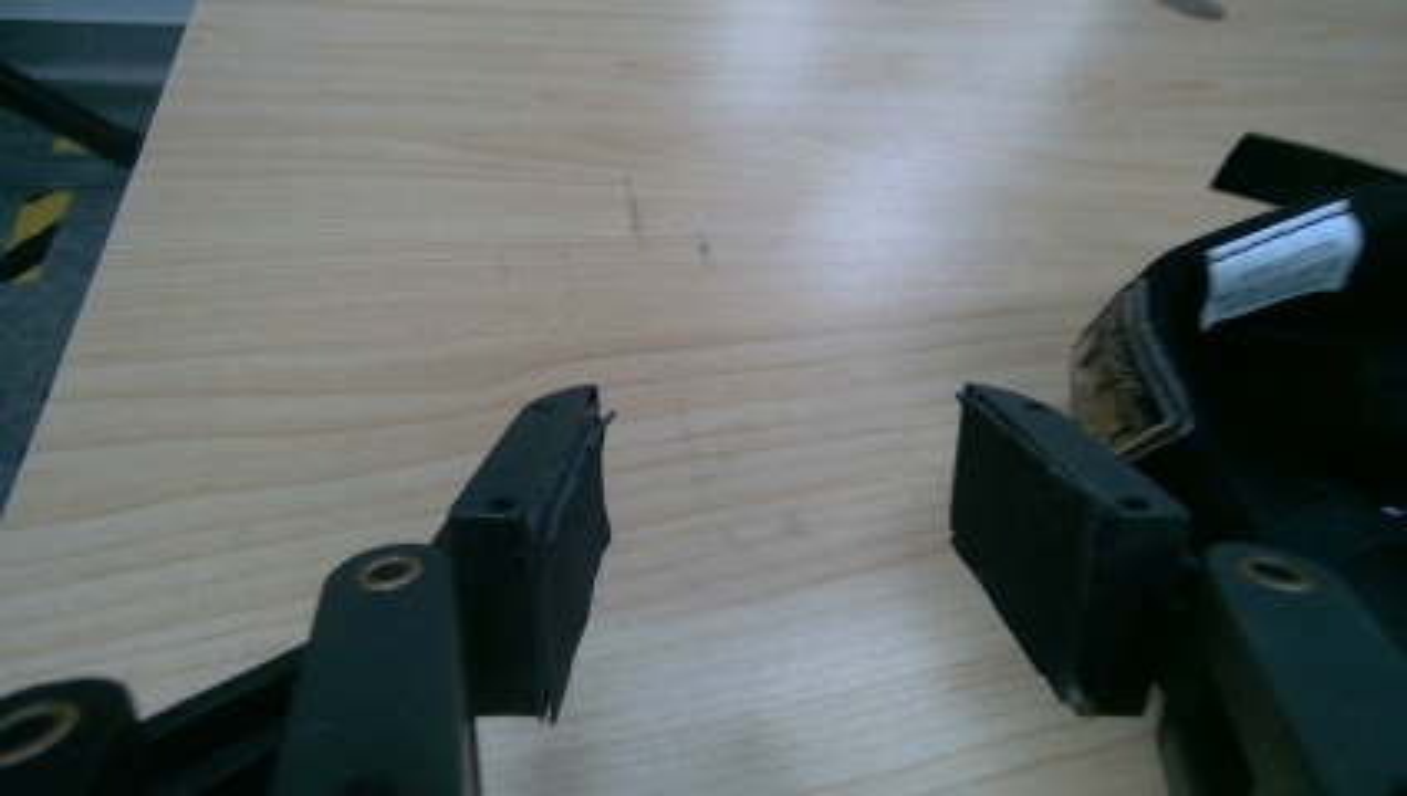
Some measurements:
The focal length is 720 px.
Operator: Give me a length estimate for the white label. Answer in cm. Return JSON.
Robot: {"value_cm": 3.2}
